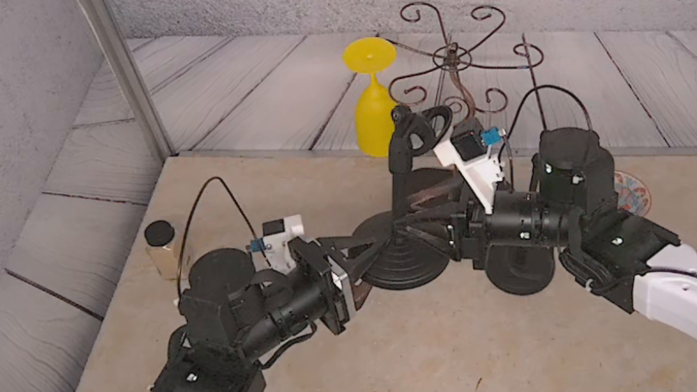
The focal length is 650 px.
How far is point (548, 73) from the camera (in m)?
1.150
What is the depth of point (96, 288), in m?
1.022
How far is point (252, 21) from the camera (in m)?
1.064
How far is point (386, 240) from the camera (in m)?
0.707
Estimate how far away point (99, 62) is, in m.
1.062
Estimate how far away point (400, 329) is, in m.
0.997
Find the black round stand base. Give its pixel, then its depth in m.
(525, 269), 1.064 m
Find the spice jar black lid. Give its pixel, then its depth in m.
(160, 232), 0.992 m
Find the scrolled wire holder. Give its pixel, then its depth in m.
(460, 61), 0.921 m
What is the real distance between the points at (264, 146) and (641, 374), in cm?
80.4
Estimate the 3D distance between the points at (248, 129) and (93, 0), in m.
0.337
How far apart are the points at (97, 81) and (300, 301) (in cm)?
64.9
